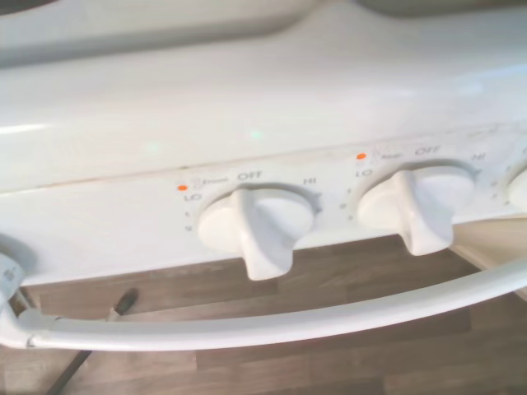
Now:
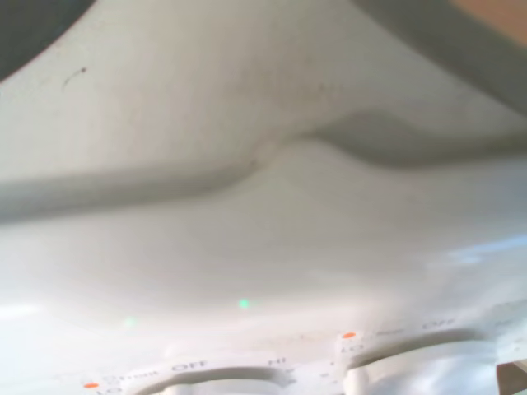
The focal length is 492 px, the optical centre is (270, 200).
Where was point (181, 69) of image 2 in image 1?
out of view
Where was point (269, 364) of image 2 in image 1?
[304, 183]
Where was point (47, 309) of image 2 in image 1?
[168, 108]
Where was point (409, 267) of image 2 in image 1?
[403, 89]
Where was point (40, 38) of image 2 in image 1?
out of view
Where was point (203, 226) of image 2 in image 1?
[266, 57]
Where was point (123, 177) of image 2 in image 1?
[208, 30]
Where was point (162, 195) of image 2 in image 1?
[236, 40]
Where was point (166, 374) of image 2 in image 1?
[233, 182]
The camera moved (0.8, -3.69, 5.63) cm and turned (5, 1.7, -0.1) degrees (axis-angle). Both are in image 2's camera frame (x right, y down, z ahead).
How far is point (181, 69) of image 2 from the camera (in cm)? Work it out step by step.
Same point in image 1: out of view, so can't triangulate
Depth ≈ 11.6 cm
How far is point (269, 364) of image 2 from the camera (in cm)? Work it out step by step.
Same point in image 1: (304, 183)
Lens distortion: small
With the camera's turn undone = (304, 183) rotated by (-5, -1.7, 0.1) degrees = (289, 226)
Disparity in y = 226 - 364 = -138 px
Pixels from centre = 226 - 200 = 26 px
Depth = (focal length × move down - pixels from centre × move ahead) / disparity = (492 × (-3.69) - 26 × 5.63) / (-138) = (-1815.48 - 146.38) / (-138) = -1961.86 / (-138) = 14.2 cm
